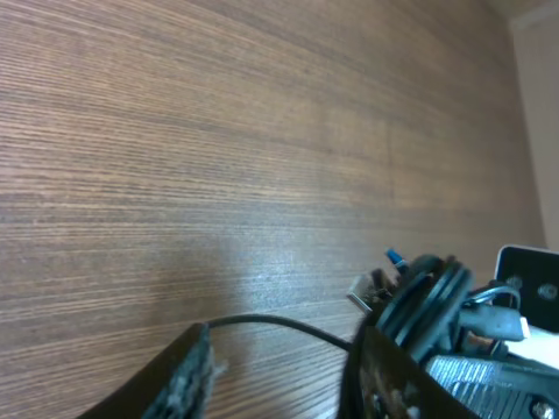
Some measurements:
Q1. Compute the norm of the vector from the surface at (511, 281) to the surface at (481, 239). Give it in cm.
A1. 35.9 centimeters

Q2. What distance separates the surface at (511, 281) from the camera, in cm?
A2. 20.5 centimeters

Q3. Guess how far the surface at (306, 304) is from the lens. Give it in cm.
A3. 31.3 centimeters

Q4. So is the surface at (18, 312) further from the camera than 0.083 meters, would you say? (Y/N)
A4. Y

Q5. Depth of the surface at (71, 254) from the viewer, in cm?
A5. 21.5 centimeters

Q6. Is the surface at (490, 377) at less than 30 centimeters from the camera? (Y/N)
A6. Y

